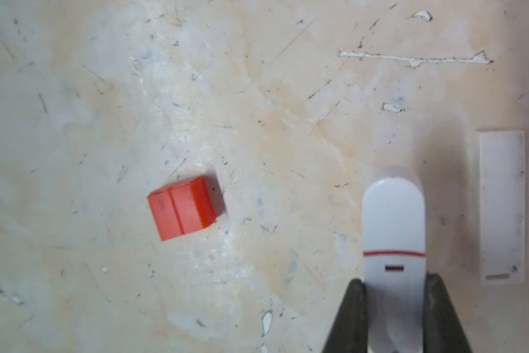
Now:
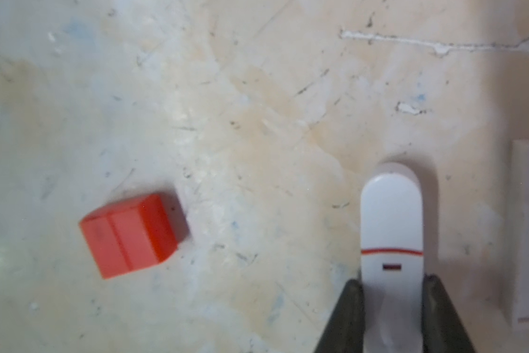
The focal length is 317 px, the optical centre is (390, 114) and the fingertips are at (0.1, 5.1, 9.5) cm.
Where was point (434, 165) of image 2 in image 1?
[413, 152]
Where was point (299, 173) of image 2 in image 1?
[309, 160]
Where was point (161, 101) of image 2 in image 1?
[207, 106]
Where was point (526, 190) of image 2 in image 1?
[484, 168]
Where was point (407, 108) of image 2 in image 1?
[390, 107]
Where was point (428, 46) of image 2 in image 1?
[404, 61]
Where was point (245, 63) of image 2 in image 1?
[270, 76]
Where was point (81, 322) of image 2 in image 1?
[139, 283]
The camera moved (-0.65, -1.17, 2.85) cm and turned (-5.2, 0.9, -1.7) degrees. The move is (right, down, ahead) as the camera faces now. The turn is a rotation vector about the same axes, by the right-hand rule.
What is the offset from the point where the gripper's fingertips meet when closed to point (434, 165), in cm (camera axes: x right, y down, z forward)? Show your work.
Match in image 1: (413, 152)
Lens distortion: small
Corrected for the turn = (413, 152) rotated by (5.2, -0.9, 1.7) degrees = (407, 124)
Disparity in y = 124 − 165 = -41 px
Pixels from centre = 124 − 114 = 10 px
Depth = (focal length × move down − pixels from centre × move ahead) ÷ disparity = (317 × (-1.17) − 10 × 2.85) ÷ (-41) = (-370.89 − 28.5) ÷ (-41) = -399.39 ÷ (-41) = 9.7 cm
Right of the camera = (x − centre x) × depth ÷ focal length = (434 − 390) × 9.7 ÷ 317 = 1.3 cm
Down from the camera = (y − centre y) × depth ÷ focal length = (165 − 114) × 9.7 ÷ 317 = 1.6 cm
Offset = (right, down, depth) − fingertips = (1.3, 1.6, 9.7) − (0.1, 5.1, 9.5) = (1.2, -3.5, 0.2) cm
Is that point where the fingertips would close? no
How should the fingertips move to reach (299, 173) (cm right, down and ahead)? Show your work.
Match in image 1: (309, 160)
Lens distortion: small
Corrected for the turn = (309, 160) rotated by (5.2, -0.9, 1.7) degrees = (303, 129)
Disparity in y = 129 − 173 = -44 px
Pixels from centre = 129 − 114 = 15 px
Depth = (focal length × move down − pixels from centre × move ahead) ÷ disparity = (317 × (-1.17) − 15 × 2.85) ÷ (-44) = (-370.89 − 42.75) ÷ (-44) = -413.64 ÷ (-44) = 9.4 cm
Right of the camera ≈ -2.7 cm
Down from the camera ≈ 1.6 cm
Offset = (right, down, depth) − fingertips = (-2.7, 1.6, 9.4) − (0.1, 5.1, 9.5) = (-2.8, -3.5, -0.1) cm
Is that point where the fingertips would close? no
